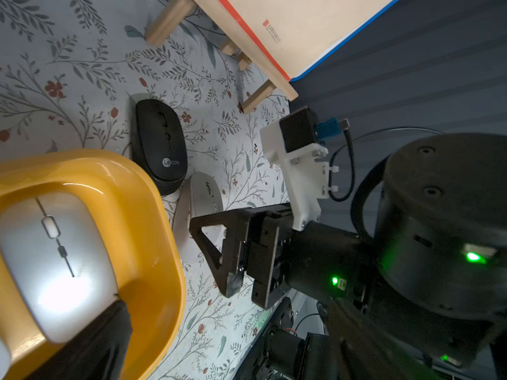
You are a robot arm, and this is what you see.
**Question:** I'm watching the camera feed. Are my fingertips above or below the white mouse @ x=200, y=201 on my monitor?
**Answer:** Below.

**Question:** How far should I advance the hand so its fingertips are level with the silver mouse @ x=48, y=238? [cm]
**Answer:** Approximately 5.7 cm.

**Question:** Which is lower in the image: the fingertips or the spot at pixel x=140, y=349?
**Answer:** The spot at pixel x=140, y=349.

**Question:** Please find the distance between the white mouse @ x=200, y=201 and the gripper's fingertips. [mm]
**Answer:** Approximately 161 mm.

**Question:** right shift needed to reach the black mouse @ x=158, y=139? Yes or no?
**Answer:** No.

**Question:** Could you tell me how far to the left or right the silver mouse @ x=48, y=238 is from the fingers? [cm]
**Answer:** 12.5 cm to the left.

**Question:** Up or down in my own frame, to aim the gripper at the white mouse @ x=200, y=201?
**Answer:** Down.

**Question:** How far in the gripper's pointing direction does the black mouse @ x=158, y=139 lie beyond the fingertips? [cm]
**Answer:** Approximately 15.4 cm.

